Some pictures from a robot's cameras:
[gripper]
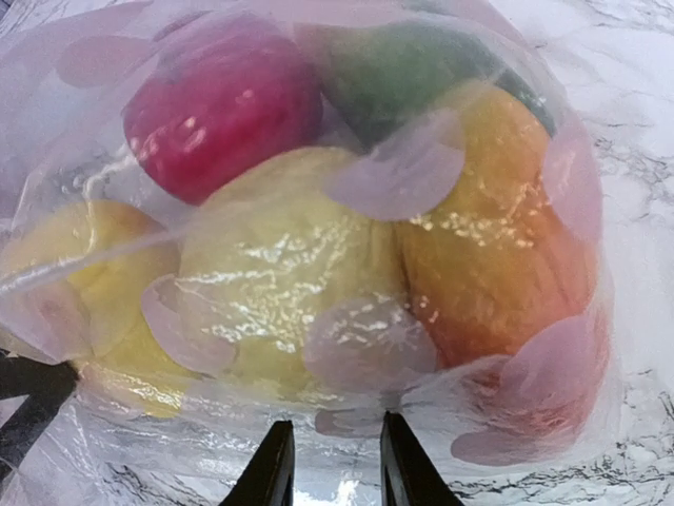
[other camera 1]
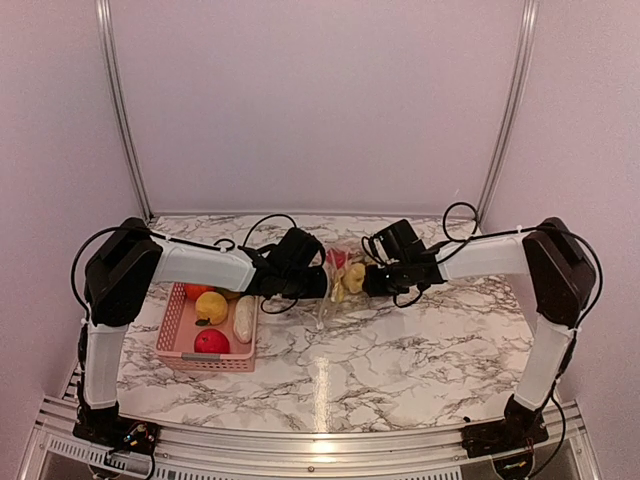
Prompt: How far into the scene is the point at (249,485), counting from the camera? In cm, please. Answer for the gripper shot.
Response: Roughly 6.1 centimeters.

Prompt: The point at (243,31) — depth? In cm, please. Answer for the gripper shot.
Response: 18.1 centimeters, roughly.

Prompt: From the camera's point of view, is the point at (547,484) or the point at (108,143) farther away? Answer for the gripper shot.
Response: I think the point at (108,143).

